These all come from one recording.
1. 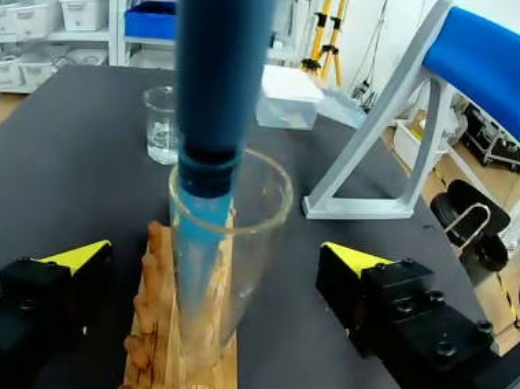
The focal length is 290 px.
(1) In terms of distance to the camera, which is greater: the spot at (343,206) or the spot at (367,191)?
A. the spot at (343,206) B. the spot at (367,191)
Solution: B. the spot at (367,191)
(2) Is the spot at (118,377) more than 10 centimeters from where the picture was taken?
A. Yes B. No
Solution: A. Yes
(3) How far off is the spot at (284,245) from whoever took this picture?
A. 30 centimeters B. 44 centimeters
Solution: A. 30 centimeters
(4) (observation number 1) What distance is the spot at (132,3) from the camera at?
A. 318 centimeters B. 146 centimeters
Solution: B. 146 centimeters
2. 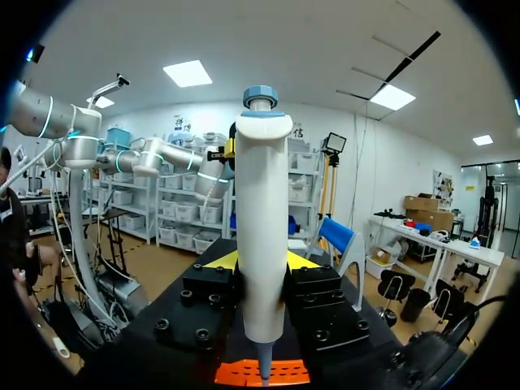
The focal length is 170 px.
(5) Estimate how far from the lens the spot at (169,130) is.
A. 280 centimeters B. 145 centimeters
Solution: A. 280 centimeters
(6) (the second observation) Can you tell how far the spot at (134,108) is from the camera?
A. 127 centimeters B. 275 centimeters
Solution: B. 275 centimeters
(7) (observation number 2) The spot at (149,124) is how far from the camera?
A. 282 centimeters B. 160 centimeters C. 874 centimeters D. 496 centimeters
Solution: A. 282 centimeters
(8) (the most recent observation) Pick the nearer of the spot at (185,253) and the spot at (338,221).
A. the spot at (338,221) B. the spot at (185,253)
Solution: B. the spot at (185,253)
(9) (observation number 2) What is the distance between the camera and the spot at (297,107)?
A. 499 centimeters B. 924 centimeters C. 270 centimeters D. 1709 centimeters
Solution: C. 270 centimeters
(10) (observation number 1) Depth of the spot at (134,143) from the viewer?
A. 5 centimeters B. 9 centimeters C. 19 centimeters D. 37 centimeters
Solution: D. 37 centimeters
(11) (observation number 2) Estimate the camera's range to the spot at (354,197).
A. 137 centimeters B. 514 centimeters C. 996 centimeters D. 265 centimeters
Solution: D. 265 centimeters
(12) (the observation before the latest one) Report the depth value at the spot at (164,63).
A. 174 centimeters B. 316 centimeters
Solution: A. 174 centimeters
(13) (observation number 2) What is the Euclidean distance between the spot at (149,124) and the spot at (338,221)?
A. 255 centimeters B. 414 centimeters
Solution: B. 414 centimeters
